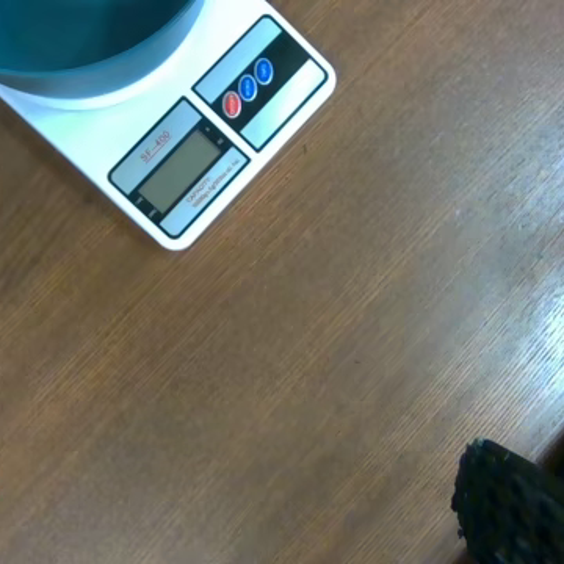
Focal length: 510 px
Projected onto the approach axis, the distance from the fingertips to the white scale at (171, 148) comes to 236 mm.
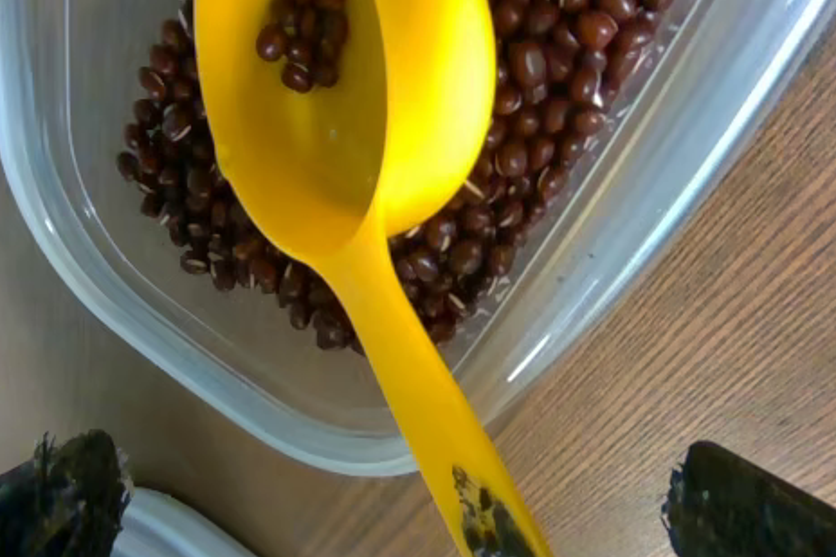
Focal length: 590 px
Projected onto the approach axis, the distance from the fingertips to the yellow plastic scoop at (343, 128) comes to 49 mm.
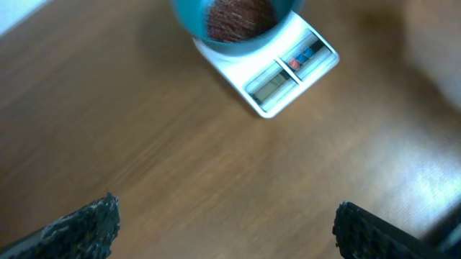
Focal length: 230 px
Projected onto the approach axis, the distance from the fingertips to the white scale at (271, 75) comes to 287 mm.
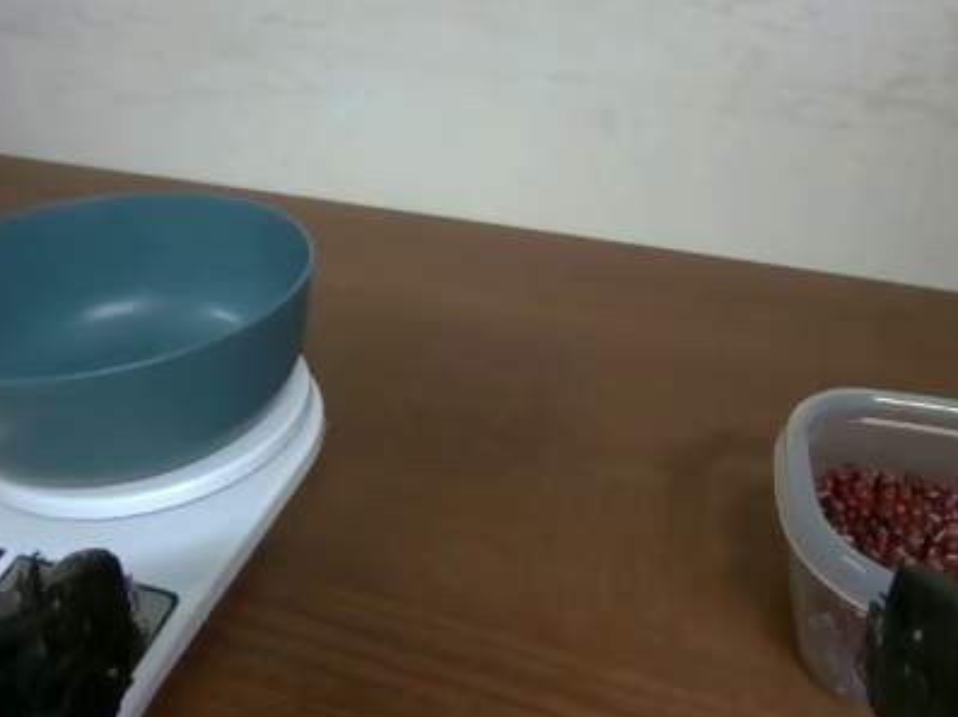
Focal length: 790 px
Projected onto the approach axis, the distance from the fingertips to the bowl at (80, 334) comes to 270 mm.
